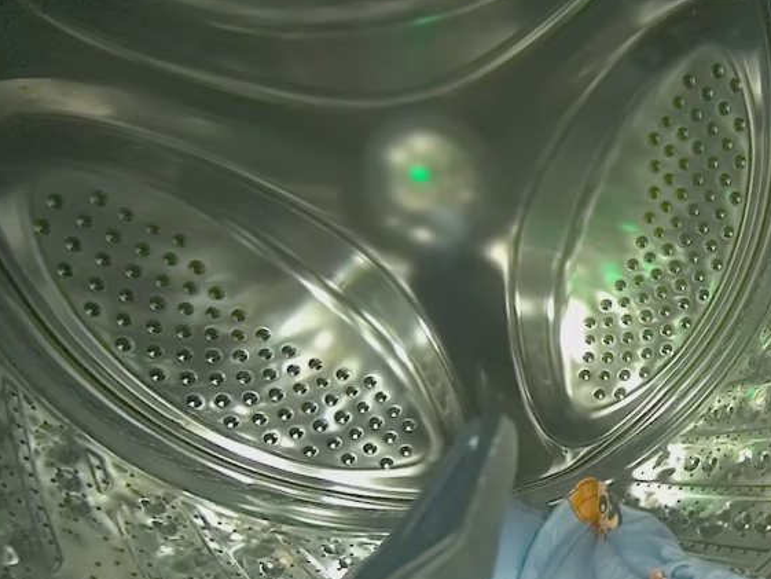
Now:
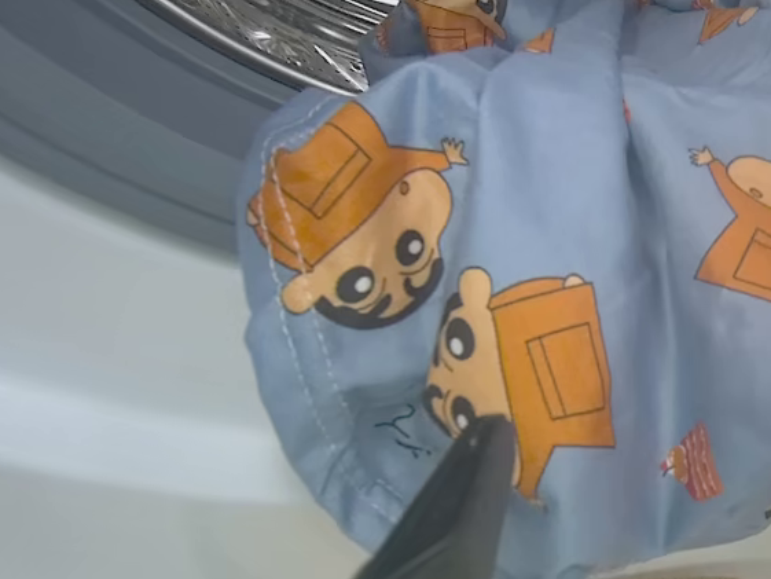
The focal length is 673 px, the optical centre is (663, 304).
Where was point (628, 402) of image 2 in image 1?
out of view
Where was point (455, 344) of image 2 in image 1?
out of view
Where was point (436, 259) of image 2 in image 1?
out of view
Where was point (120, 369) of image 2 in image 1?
out of view
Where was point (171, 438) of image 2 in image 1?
out of view
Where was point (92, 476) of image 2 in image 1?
out of view
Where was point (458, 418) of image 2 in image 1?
out of view
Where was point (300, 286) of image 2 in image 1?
out of view
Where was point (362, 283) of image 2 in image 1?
out of view
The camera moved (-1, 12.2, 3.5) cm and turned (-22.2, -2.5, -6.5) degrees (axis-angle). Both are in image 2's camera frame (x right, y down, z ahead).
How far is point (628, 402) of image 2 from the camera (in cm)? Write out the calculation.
In image 1: out of view, so can't triangulate
Depth by eye: about 15.5 cm
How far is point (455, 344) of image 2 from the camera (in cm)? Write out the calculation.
In image 1: out of view, so can't triangulate
Depth by eye: about 14.8 cm
